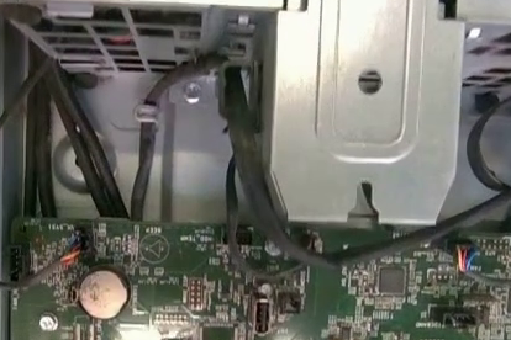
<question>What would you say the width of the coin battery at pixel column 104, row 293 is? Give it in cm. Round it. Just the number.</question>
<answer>2</answer>
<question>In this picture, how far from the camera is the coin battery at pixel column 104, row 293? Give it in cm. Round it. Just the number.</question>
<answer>20</answer>
